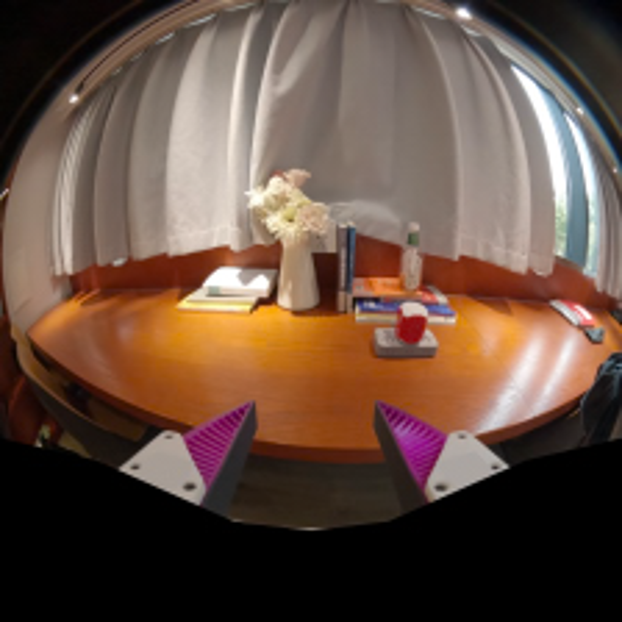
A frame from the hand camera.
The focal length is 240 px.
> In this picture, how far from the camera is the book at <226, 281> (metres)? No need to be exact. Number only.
0.75
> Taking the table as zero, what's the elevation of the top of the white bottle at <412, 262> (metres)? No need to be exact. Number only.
0.24
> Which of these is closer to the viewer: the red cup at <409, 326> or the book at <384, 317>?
red cup
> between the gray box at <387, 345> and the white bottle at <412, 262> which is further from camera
white bottle
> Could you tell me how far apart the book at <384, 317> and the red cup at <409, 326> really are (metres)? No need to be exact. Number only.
0.17
